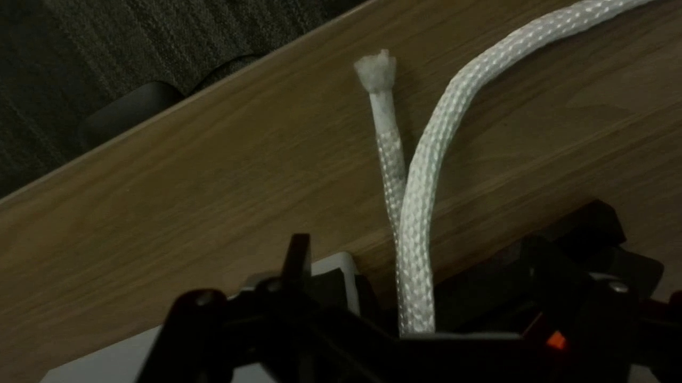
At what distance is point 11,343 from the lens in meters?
0.259

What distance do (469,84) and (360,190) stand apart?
0.274 feet

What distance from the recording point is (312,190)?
230 millimetres

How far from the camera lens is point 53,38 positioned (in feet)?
2.569

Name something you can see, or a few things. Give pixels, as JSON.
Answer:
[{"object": "rope", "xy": [417, 228]}]

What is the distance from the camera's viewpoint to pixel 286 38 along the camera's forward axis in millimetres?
800

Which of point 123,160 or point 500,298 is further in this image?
point 500,298

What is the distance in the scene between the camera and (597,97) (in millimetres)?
218

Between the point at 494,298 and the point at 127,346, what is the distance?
23.9cm

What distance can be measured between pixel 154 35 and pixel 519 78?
2.576 ft

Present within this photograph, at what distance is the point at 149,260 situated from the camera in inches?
9.50

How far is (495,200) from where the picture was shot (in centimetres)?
23.9

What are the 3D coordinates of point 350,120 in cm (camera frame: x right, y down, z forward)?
(0.4, -4.0, 21.5)

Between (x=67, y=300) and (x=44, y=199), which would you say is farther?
(x=67, y=300)

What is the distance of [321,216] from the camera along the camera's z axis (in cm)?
23.7

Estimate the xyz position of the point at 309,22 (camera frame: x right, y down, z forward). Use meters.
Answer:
(-0.068, -0.347, 0.790)

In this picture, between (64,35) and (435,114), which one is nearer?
(435,114)

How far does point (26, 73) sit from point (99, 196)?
81.6 centimetres
